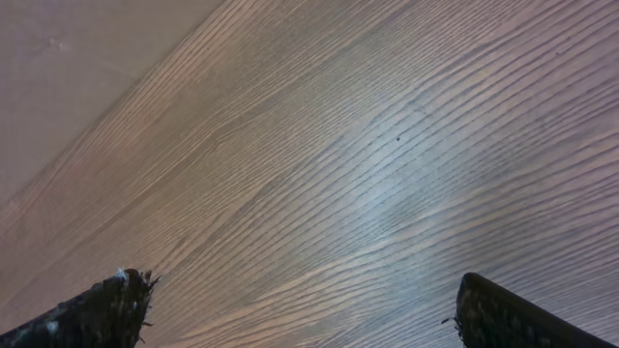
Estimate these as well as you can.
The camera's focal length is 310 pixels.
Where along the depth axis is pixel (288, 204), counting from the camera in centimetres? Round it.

Maybe 38 centimeters.

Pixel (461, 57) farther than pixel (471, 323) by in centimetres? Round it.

Close to 23 centimeters.

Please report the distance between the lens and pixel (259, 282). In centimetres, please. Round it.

It's about 39 centimeters away.

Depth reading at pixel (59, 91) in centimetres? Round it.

Somewhere near 44 centimeters.

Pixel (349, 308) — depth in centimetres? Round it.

About 35 centimeters.

